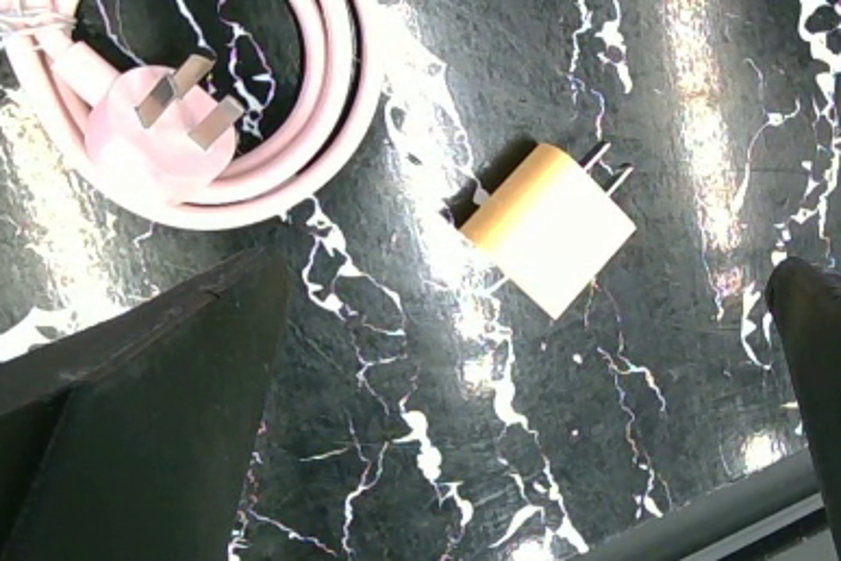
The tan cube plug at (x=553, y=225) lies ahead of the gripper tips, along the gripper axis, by 0.082m.
